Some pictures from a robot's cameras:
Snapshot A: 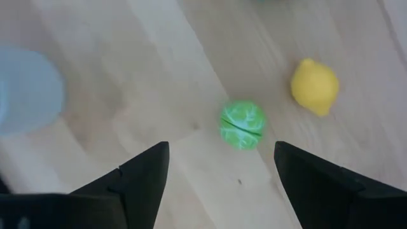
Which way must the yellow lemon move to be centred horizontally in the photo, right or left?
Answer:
left
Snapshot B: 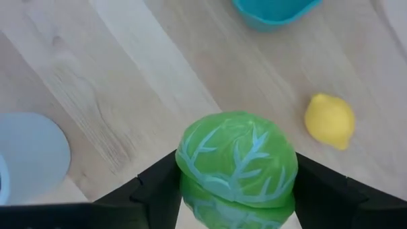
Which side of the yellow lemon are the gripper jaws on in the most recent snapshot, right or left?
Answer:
left
